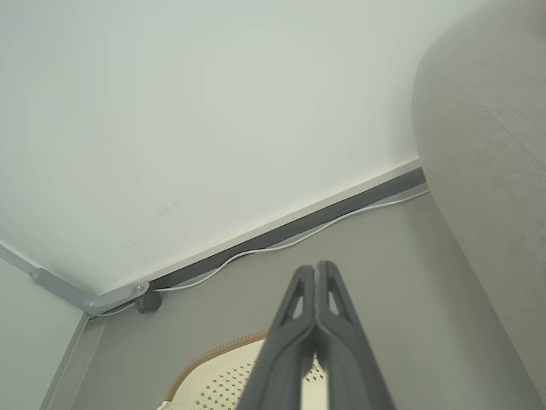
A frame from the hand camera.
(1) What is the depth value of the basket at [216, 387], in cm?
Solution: Depth: 51.2 cm.
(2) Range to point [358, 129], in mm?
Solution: Somewhere near 683 mm.
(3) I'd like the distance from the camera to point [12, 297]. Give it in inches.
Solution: Roughly 32.3 in from the viewpoint.
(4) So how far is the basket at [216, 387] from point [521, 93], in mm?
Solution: About 537 mm, straight-line.
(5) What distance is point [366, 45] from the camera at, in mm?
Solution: It's roughly 588 mm from the lens.
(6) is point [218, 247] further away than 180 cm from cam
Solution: No.
